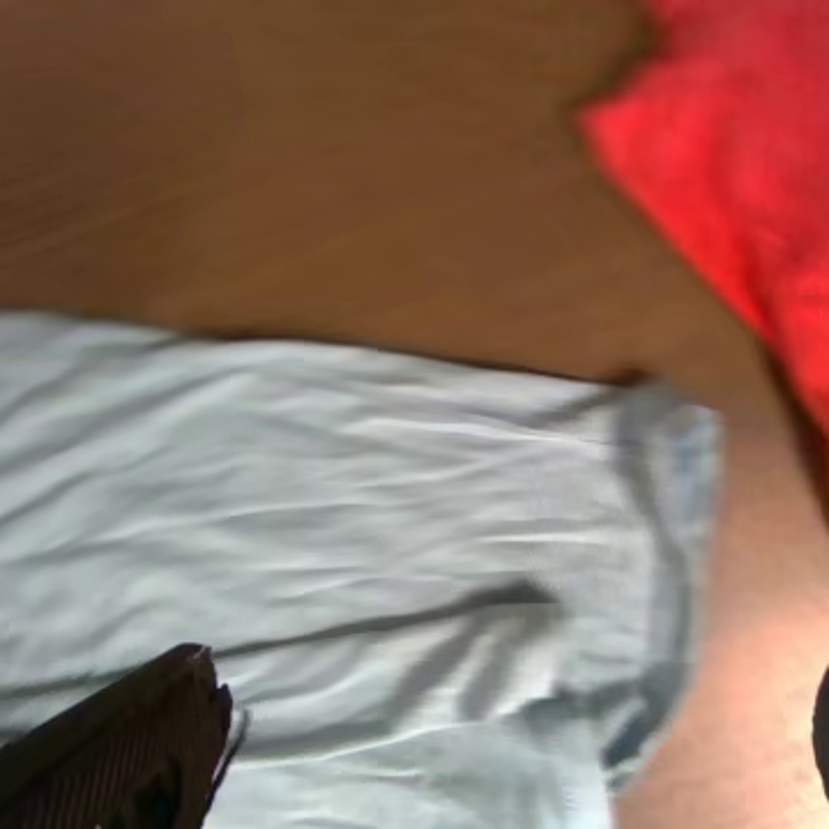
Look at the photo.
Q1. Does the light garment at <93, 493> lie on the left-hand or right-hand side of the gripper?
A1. left

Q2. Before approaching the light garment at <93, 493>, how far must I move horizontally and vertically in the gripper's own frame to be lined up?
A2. left 168 mm, down 79 mm

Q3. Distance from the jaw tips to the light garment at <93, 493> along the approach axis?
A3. approx. 179 mm

